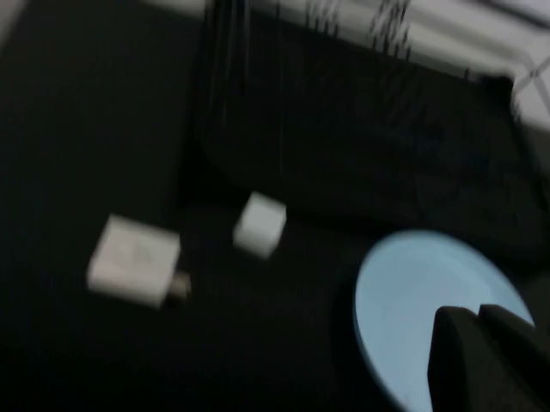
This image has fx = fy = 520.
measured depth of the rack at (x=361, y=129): 624 millimetres
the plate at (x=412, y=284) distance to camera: 511 millimetres
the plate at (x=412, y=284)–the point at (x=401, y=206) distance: 95 millimetres
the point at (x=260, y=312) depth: 437 millimetres
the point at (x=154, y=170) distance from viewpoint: 492 millimetres
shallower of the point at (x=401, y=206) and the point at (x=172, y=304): the point at (x=172, y=304)
